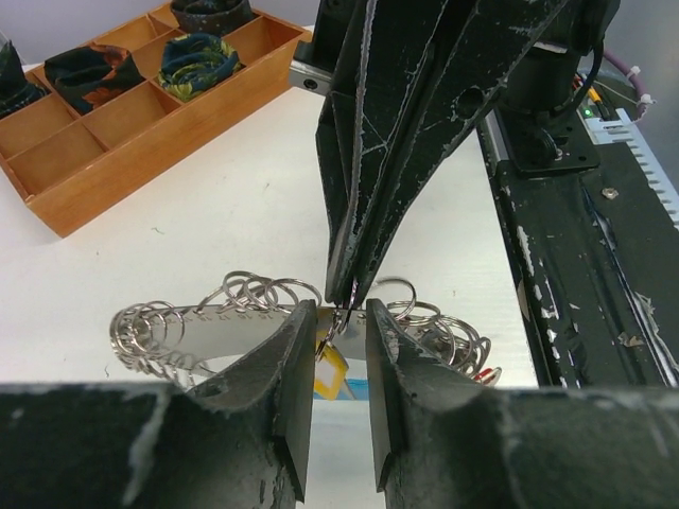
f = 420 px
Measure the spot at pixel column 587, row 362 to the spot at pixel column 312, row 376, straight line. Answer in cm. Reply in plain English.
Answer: I get 21.4 cm.
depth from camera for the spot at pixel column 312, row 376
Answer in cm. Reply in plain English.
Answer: The depth is 12.8 cm.
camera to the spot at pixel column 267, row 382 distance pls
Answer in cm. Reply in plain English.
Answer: The spot at pixel column 267, row 382 sits about 7.7 cm away.
